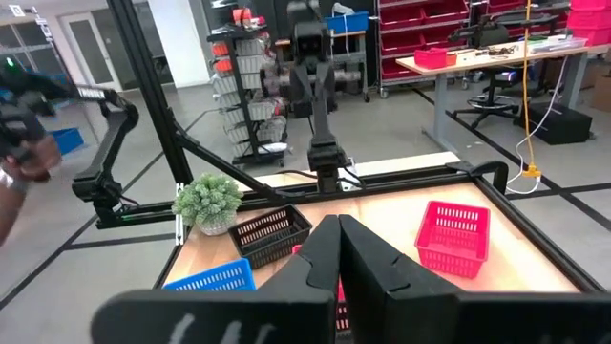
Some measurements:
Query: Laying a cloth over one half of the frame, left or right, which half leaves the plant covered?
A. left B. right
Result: A
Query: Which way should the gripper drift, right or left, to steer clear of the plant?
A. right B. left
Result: A
